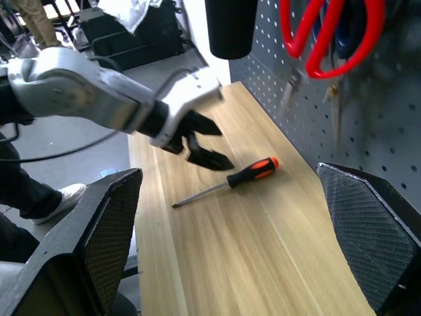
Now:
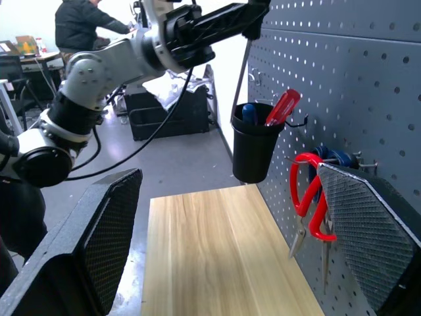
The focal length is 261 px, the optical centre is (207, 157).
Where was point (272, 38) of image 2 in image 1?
out of view
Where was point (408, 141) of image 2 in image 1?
out of view
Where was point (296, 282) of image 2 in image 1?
[296, 166]
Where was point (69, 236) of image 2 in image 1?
on the gripper
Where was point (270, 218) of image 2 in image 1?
[261, 111]
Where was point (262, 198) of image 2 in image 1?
[249, 93]
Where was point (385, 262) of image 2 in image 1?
on the gripper
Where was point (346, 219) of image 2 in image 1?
on the gripper
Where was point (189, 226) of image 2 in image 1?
hidden
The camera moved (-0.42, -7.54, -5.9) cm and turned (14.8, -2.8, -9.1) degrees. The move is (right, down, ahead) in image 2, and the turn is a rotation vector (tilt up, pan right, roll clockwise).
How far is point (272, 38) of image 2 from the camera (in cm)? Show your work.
In image 1: out of view, so can't triangulate
Estimated depth ≈ 45.5 cm
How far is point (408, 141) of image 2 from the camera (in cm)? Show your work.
In image 1: out of view, so can't triangulate
Estimated depth ≈ 21.2 cm
